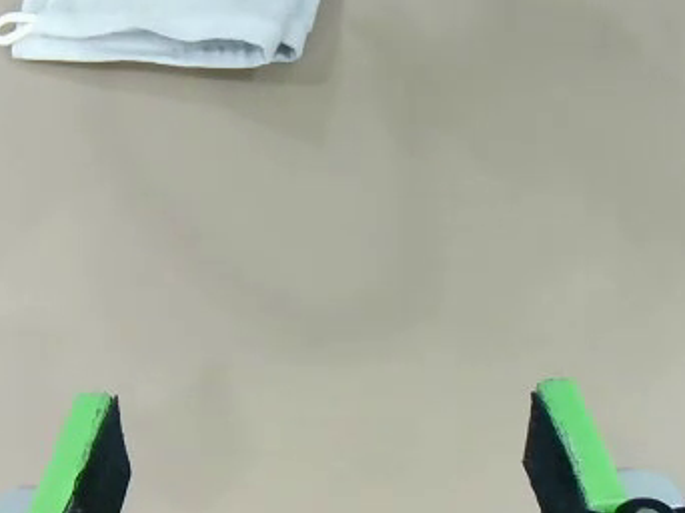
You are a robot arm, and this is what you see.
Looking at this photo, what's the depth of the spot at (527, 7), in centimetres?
That's 43.7 cm.
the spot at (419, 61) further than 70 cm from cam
no
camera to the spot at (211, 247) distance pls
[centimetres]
40.2 cm from the camera.
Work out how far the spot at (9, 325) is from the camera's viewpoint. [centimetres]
Estimated at 39.1 cm.
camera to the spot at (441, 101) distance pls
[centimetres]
42.2 cm or so.
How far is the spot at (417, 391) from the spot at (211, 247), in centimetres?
Around 13.8 cm.
